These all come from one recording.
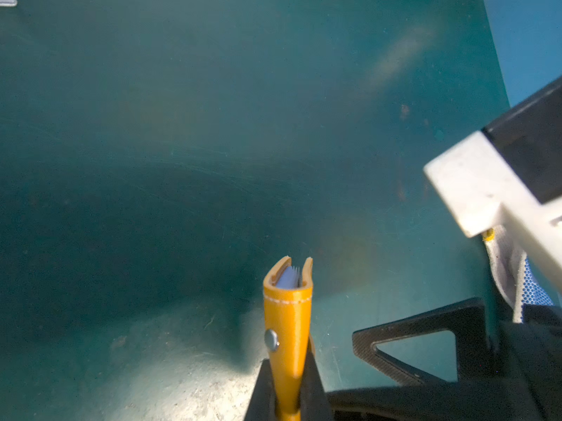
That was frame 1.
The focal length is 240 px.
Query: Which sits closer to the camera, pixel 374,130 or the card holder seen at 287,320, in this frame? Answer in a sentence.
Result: The card holder seen at 287,320 is in front.
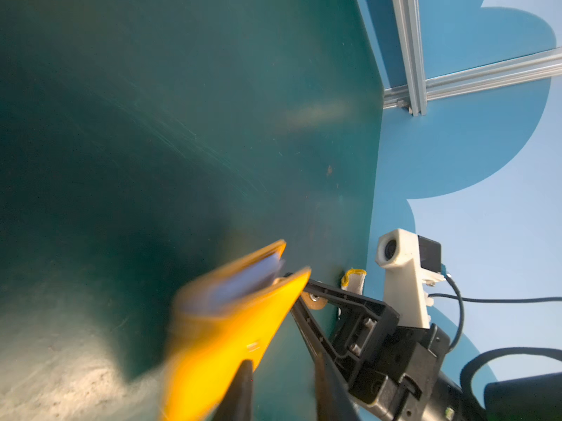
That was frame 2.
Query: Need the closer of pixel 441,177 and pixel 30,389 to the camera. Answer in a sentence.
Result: Pixel 30,389 is in front.
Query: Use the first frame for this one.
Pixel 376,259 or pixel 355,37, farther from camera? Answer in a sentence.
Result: Pixel 355,37 is farther.
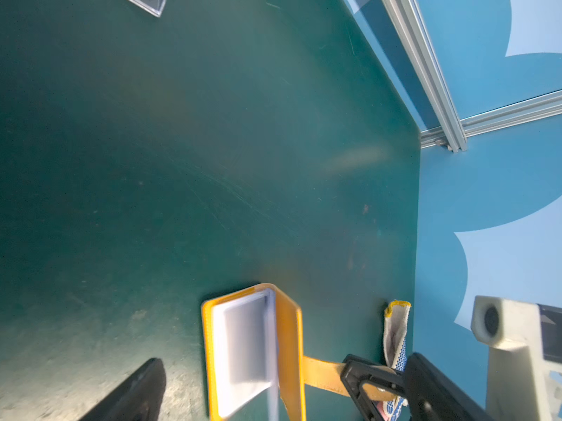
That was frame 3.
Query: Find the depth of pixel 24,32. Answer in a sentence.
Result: It's roughly 14.5 cm from the lens.
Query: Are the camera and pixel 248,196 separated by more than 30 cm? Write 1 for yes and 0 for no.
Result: 0
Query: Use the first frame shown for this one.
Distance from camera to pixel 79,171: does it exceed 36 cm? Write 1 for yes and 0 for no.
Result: 0
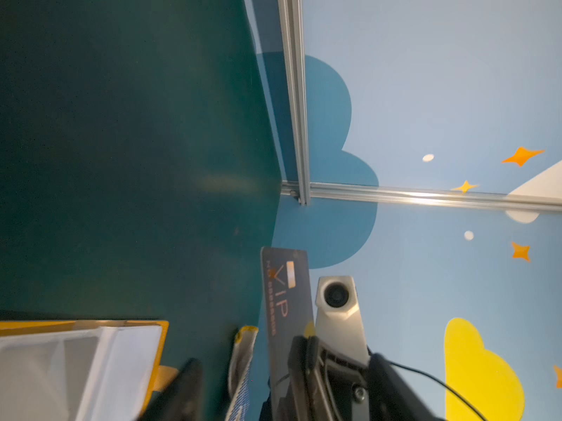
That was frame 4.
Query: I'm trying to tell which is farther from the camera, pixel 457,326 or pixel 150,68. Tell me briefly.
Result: pixel 457,326
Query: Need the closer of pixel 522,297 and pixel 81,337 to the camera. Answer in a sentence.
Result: Pixel 81,337 is closer.
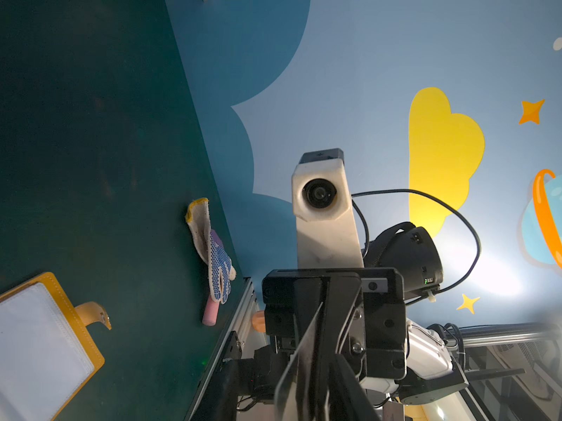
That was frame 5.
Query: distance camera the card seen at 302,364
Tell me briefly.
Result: Roughly 9.8 cm.
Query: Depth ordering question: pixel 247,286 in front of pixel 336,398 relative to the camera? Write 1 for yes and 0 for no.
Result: 0
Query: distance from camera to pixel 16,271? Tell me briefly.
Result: 19.1 cm or so.
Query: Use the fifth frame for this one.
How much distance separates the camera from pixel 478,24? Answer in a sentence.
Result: I'd say 54.7 cm.
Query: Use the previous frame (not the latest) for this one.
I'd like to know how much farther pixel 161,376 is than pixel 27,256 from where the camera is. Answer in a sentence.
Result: Pixel 161,376 is farther by 10.5 cm.
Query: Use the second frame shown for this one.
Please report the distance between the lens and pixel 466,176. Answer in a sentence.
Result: I'd say 57.0 cm.
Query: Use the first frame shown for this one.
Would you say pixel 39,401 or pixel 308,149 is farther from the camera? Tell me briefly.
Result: pixel 308,149
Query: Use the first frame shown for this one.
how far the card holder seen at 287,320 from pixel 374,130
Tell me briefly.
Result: Close to 26.1 cm.
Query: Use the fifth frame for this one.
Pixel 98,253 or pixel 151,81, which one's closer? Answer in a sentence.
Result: Pixel 98,253 is closer to the camera.
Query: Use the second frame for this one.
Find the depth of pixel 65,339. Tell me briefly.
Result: 11.3 cm.
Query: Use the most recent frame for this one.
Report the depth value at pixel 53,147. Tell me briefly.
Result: Close to 24.5 cm.
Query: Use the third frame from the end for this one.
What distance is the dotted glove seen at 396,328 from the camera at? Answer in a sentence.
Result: I'd estimate 44.3 cm.
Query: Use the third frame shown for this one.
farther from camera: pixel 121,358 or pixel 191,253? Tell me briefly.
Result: Pixel 191,253, by depth.
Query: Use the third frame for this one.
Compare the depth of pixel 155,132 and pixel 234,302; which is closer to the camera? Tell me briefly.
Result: Pixel 155,132, by the look of it.
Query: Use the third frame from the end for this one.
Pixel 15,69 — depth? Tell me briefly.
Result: Close to 14.0 cm.
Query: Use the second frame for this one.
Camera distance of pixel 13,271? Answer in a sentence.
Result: I'd estimate 10.0 cm.
